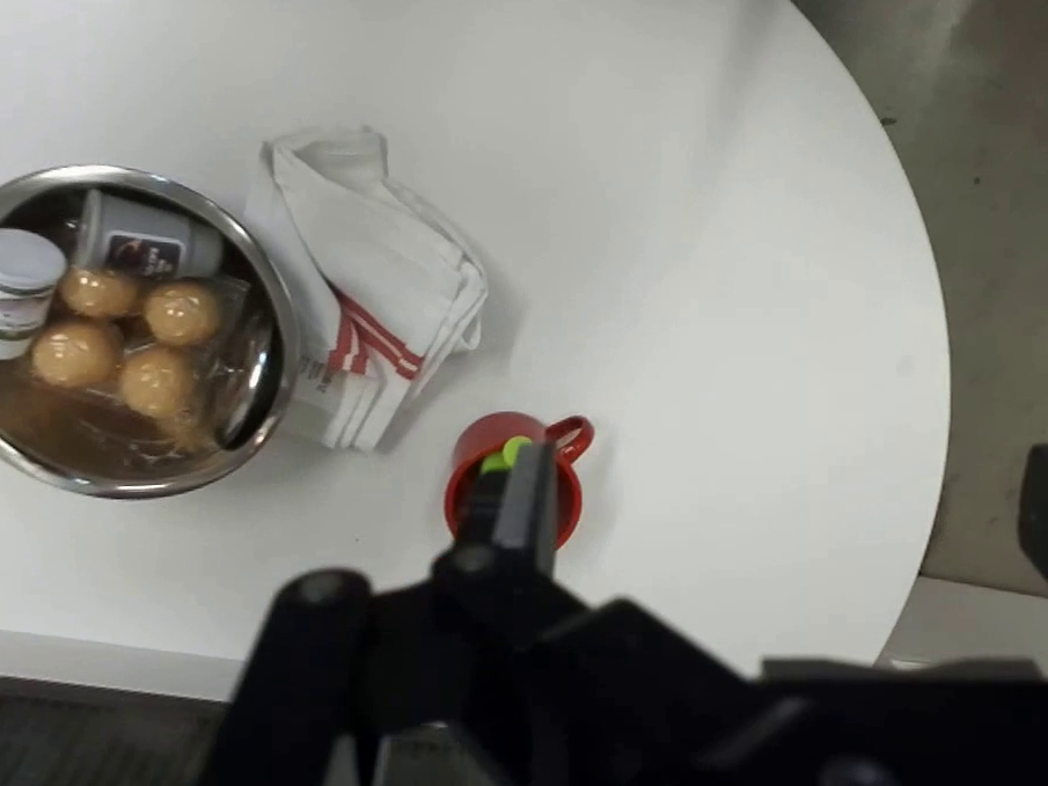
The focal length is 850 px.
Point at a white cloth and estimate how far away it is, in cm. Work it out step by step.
Position in the image: (369, 252)
Opposite edges: (317, 130), (421, 388)
Size in the image = sqrt((421 - 317)**2 + (388 - 130)**2) = 278 px
True size ~ 17.5 cm
Distance from the camera = focal length * true size / size in the image = 850 * 17.5 / 278 = 53.5 cm
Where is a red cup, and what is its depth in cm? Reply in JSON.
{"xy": [498, 426], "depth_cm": 62.2}
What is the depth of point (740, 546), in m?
0.71
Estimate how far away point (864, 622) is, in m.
0.76
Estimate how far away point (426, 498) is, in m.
0.64
